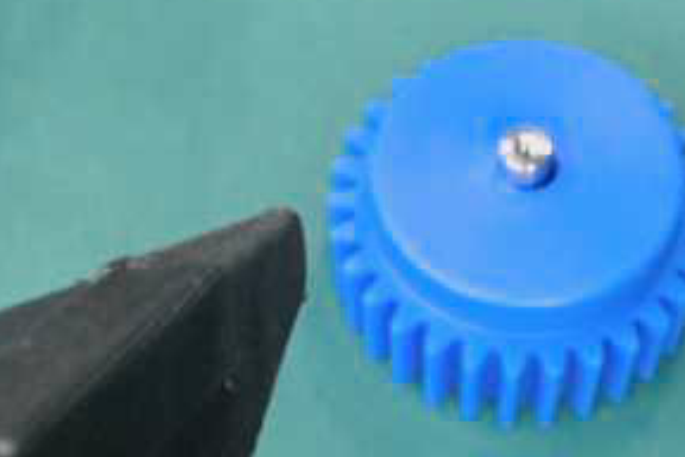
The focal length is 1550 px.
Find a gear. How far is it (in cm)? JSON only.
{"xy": [529, 234], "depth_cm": 34.4}
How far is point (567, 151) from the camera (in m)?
0.357
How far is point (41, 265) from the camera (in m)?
0.371
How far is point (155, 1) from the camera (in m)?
0.415
